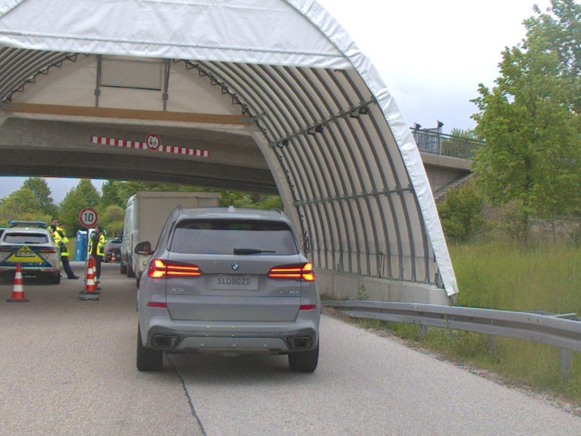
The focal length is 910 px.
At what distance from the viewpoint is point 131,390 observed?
340 inches

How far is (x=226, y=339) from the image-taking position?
9.01 metres

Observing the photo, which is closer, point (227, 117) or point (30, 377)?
point (30, 377)

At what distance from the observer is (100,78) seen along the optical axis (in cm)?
2532

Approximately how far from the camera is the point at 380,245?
67.5 feet

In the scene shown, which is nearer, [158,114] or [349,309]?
[349,309]

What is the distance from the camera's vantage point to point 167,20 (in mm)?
16013

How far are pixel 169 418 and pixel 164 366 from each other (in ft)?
2.08

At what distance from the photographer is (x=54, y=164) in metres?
42.2

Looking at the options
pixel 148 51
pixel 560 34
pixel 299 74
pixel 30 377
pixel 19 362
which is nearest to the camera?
pixel 30 377

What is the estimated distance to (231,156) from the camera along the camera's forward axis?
42.0 meters

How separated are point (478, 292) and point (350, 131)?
5341 millimetres

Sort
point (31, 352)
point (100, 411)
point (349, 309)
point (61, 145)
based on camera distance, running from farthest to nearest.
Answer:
point (61, 145), point (349, 309), point (31, 352), point (100, 411)

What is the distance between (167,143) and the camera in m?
39.4

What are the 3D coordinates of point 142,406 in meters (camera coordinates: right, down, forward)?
(-1.27, 1.54, 7.81)

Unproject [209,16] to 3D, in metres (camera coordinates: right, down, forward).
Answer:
(-1.45, -3.43, 16.22)

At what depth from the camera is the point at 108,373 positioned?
31.2 feet

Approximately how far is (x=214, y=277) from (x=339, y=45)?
8579 mm

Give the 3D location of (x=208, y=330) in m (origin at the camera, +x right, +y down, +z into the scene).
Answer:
(-0.82, 1.05, 8.98)

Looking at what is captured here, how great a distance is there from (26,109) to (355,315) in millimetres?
12206

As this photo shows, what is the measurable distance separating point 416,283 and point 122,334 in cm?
691

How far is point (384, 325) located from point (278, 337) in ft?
22.4
